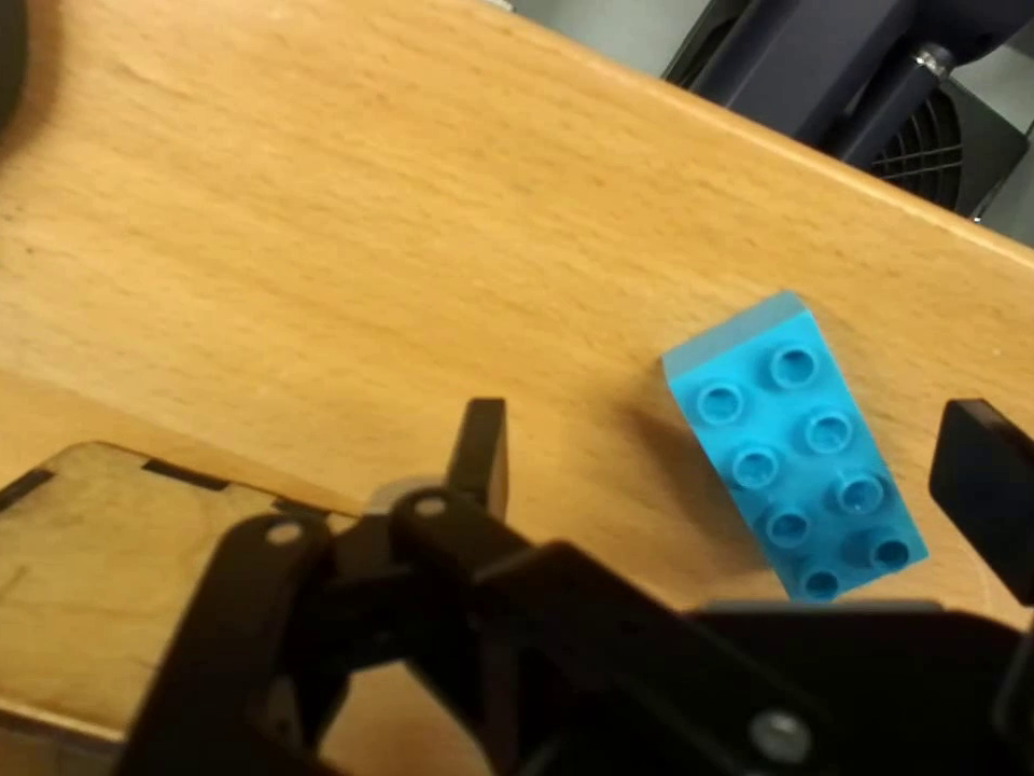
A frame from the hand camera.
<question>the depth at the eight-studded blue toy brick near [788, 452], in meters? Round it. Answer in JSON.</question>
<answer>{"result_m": 0.16}</answer>
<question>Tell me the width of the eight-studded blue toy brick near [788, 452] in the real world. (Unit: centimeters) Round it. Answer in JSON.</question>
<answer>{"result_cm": 3}</answer>
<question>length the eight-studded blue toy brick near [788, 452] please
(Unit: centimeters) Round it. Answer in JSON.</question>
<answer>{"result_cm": 6}</answer>
